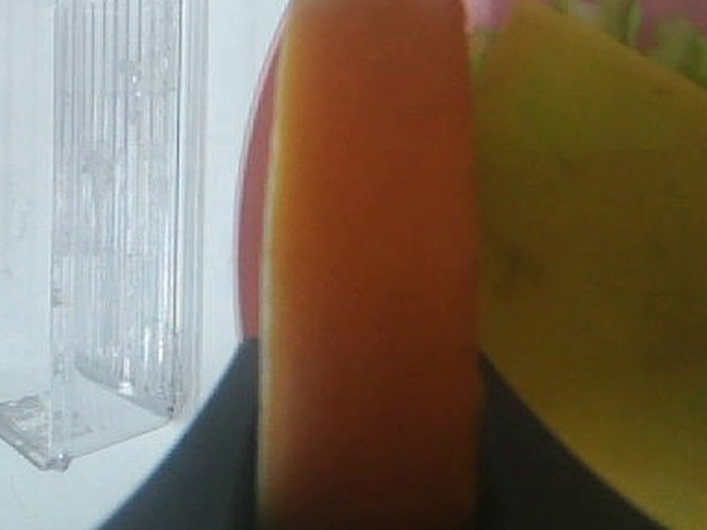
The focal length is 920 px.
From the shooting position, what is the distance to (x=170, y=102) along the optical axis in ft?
1.14

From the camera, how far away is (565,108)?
17.5cm

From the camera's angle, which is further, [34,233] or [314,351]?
[34,233]

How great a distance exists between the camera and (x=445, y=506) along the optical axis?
81 mm

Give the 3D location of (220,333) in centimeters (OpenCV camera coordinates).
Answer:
(-4.8, 2.4, 33.5)

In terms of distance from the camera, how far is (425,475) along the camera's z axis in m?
0.08

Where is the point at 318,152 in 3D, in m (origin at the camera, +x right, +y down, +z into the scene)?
(-0.003, -0.010, 0.084)

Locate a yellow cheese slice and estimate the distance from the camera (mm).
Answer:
[669, 287], 159 mm

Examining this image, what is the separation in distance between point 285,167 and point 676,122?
0.10 m

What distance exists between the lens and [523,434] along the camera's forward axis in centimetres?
9.2

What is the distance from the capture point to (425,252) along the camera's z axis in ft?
0.27

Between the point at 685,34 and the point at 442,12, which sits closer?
the point at 442,12

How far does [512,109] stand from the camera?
0.18m

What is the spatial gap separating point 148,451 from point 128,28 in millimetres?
170

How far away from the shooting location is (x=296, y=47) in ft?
0.29

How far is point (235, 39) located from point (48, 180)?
16.4 centimetres

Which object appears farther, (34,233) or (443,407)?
(34,233)
